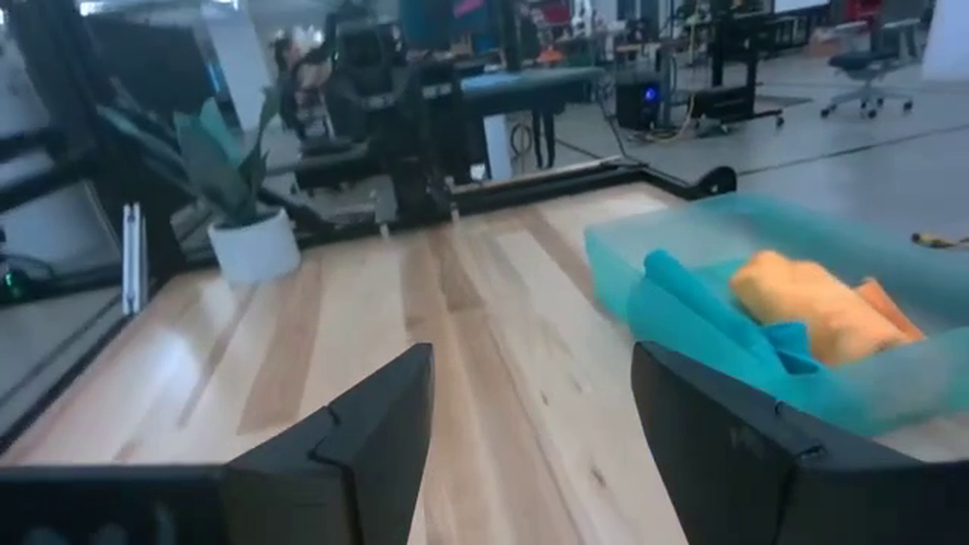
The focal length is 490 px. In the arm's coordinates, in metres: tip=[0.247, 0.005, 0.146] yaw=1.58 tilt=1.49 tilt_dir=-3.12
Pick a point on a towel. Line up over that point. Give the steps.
Towel: pixel (789, 289)
Where the gripper would land: below the image
Error right in the image ≈ 0.202 m
Error up in the image ≈ 0.233 m
Image right, in the arm's axes = (cos(yaw), sin(yaw)) = (cos(1.58), sin(1.58)) = (-0.009, 1.000)
Image up, in the arm's axes = (-sin(yaw), cos(yaw)) = (-1.000, -0.009)
Move = error right · image right + error up · image up = 0.202 · (-0.009, 1.000) + 0.233 · (-1.000, -0.009) = (-0.235, 0.200) m
New position = tip + move = (0.247, 0.005) + (-0.235, 0.200) = (0.012, 0.205) m
Distance to move = √((-0.235)² + 0.200²) = 0.309 m
Lined up before moving (within 0.02 m)? 0.309 ≥ 0.02, so no
